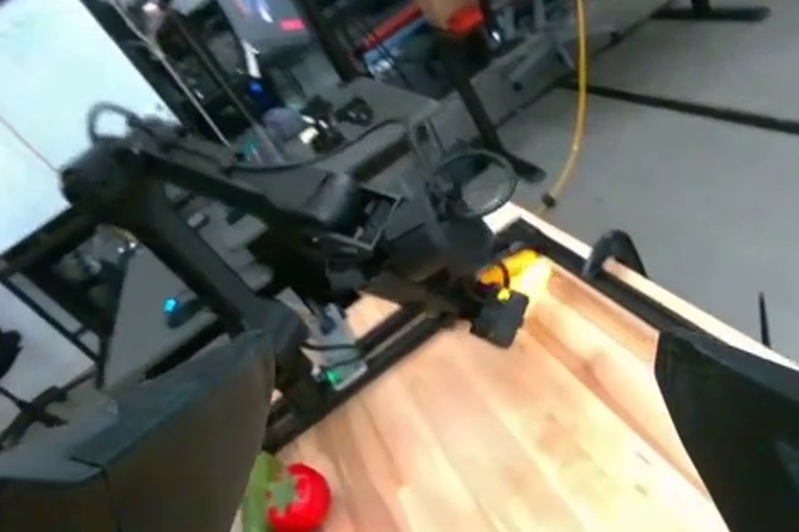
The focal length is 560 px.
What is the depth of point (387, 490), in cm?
59.1
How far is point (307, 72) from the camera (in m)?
3.470
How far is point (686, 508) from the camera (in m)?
0.435
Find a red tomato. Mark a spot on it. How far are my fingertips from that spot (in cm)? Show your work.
Where the fingertips would meet: at (476, 353), depth ~ 10.9 cm
Red tomato: at (300, 495), depth ~ 56.8 cm
Ahead = object depth - fingertip depth = 56.8 - 10.9 = 45.9 cm
Right of the fingertips ~ -13.7 cm
Down from the fingertips ~ 22.5 cm
Total distance = sqrt(ahead**2 + right**2 + down**2) = sqrt(45.9**2 + (-13.7)**2 + 22.5**2) = 52.9 cm
